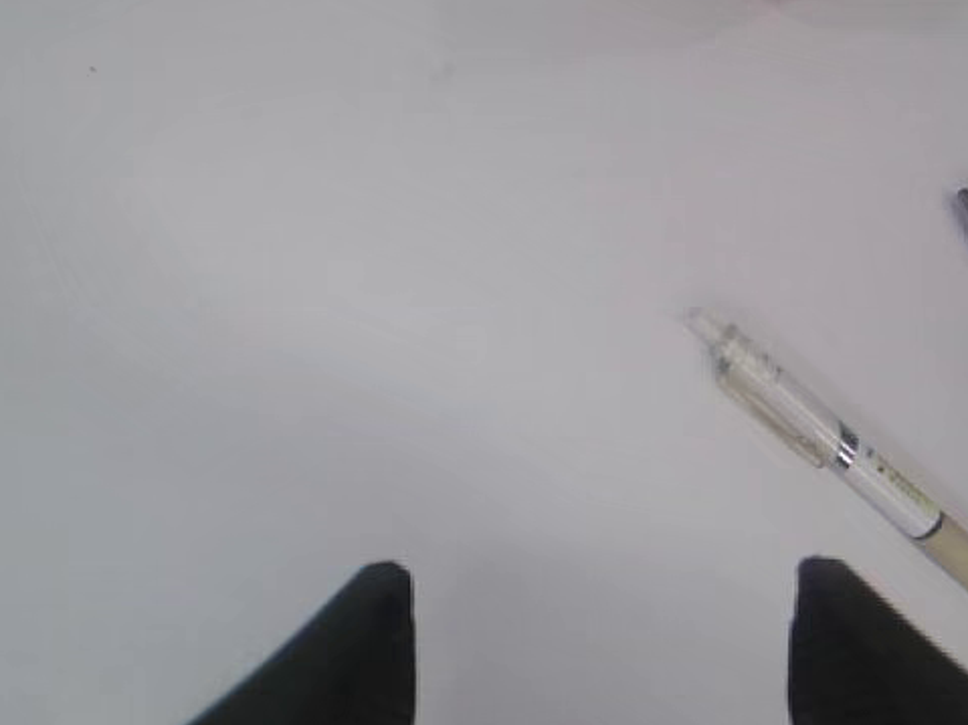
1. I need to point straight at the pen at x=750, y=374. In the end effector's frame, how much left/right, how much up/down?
1.7 inches right, 1.1 inches down
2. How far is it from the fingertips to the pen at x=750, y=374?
6.7 inches
